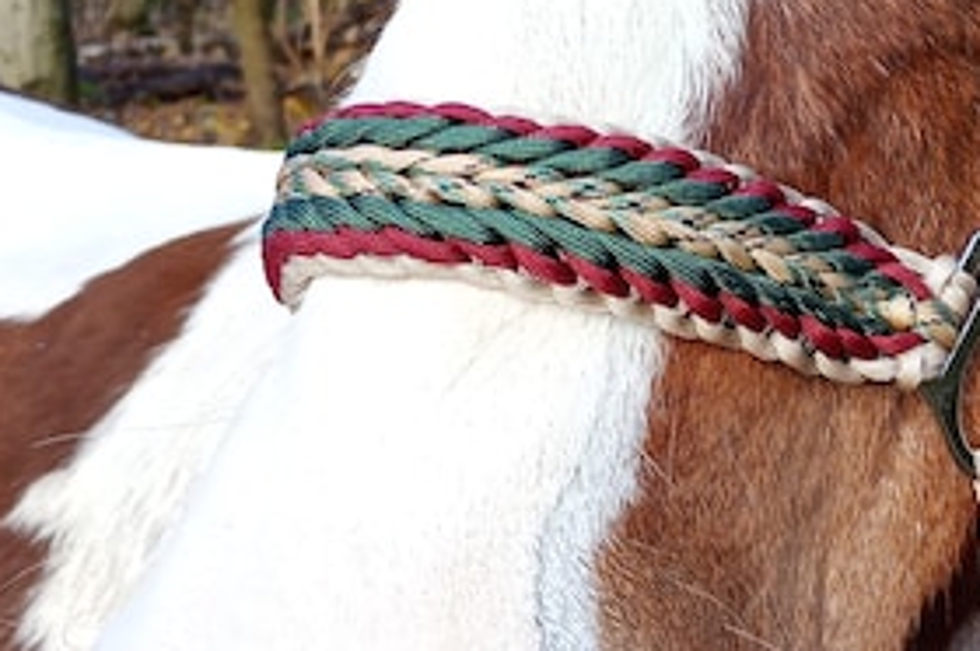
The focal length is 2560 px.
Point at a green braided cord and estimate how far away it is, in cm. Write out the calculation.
Location: (610, 232)
Edge pixels: (288, 162), (960, 309)
Apparent size = √((960 - 288)² + (309 - 162)²) = 688 px
Real size ≈ 16.9 cm
Distance from the camera = focal length × real size / apparent size = 2560 × 16.9 / 688 = 62.9 cm
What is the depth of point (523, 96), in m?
0.63
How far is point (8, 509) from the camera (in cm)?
99.1
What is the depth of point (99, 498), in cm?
96.4
